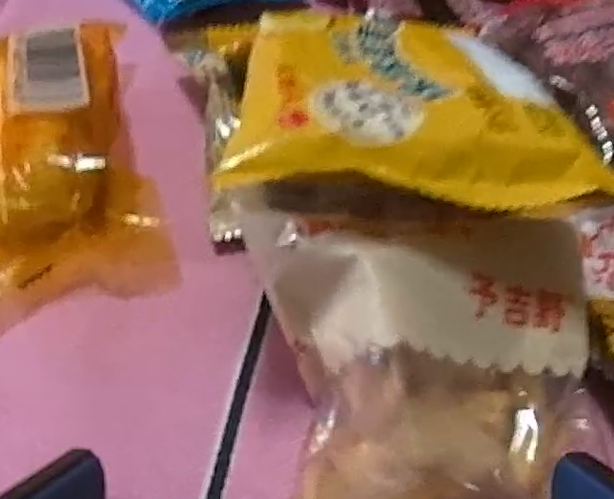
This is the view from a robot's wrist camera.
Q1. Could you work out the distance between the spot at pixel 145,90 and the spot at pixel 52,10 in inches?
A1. About 3.2 inches apart.

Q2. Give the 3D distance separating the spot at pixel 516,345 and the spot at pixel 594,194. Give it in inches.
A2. I'd say 1.4 inches.

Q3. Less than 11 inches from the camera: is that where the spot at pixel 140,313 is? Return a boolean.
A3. true

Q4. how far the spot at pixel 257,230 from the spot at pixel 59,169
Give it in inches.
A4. Around 2.4 inches.

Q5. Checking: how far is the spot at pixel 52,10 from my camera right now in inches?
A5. Estimated at 11.1 inches.

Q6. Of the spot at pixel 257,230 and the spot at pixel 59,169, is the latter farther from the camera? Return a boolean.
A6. true

